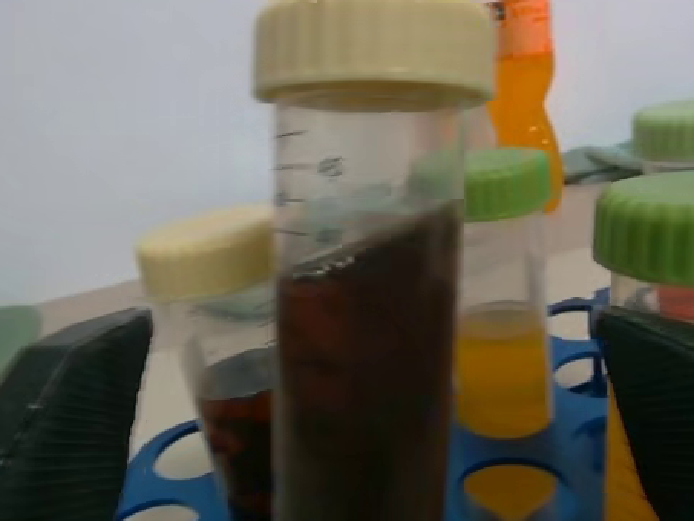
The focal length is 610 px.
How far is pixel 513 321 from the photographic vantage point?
0.526ft

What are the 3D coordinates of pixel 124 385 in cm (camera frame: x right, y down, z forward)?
(-3.2, 1.8, 8.5)

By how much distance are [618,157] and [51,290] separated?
53.4 centimetres

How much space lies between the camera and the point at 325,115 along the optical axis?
0.075 meters

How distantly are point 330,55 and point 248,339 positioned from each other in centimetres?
8.4

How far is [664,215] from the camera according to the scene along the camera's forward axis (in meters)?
0.091

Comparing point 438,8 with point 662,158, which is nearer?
point 438,8

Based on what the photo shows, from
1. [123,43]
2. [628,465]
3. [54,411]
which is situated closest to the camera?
[54,411]

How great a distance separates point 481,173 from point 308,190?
79 millimetres

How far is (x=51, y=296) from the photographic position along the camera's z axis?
0.528m

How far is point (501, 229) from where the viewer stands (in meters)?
0.148

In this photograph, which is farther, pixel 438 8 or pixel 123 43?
pixel 123 43

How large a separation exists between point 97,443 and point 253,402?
6.9 cm

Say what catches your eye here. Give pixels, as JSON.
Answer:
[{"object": "dark brown tube", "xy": [363, 366]}]

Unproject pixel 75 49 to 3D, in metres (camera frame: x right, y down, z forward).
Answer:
(-0.224, -0.174, 0.489)

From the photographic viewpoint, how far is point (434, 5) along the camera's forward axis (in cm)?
6.9

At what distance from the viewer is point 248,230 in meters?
0.132

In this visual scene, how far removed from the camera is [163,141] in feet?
1.711
